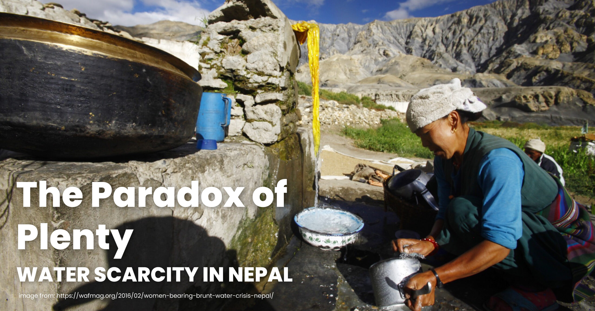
For my depth test, please say which of the yellow cloth on spout and the silver metal pot @ <393, 280> is the farther object.

yellow cloth on spout

how far is the yellow cloth on spout @ <314, 71> from the silver metal pot @ <393, 280> in real life
(Unit: inches) Just the number.

50.5

Does the white towel head wrap @ <440, 103> or the woven basket sit farther from the camera?

woven basket

Which of the white enamel bowl and the point at <512, 206> is the camera farther from?

white enamel bowl

Which one is closer up, the point at <44, 224> or the point at <252, 93>?

point at <44, 224>

What's the depth to the point at <97, 102>? (Unit: inches) Just the number.

32.9

